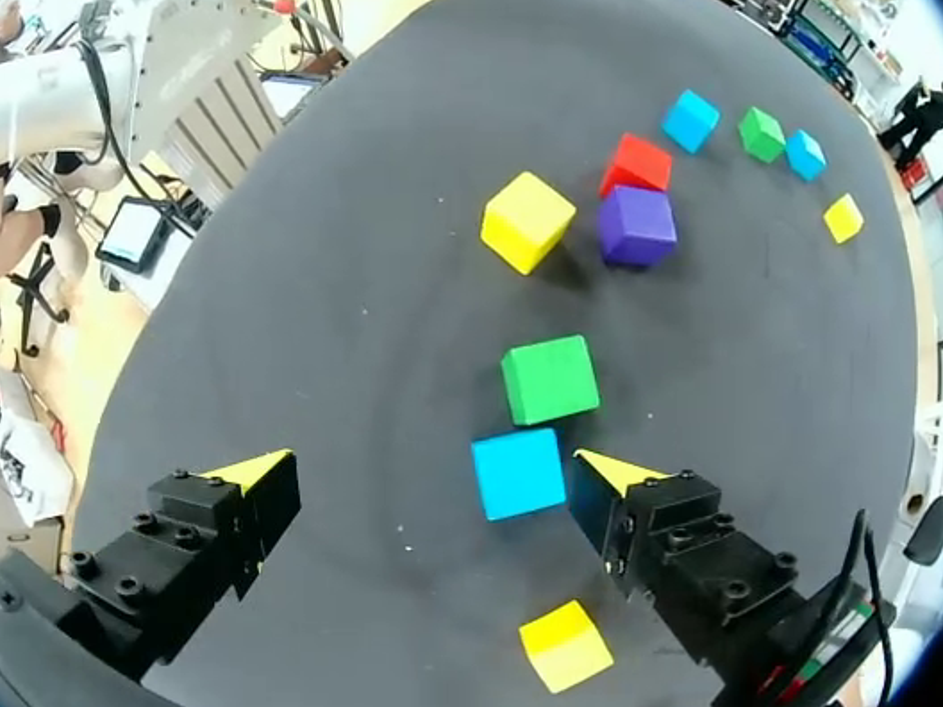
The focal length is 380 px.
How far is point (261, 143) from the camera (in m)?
0.506
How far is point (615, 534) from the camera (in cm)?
7.3
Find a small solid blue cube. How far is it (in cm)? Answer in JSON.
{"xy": [520, 474], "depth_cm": 12.8}
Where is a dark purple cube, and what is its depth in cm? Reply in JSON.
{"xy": [636, 225], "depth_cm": 15.6}
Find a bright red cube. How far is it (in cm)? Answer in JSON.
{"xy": [636, 165], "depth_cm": 16.6}
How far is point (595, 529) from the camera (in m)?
0.084
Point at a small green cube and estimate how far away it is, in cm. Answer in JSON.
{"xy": [552, 377], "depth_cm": 13.8}
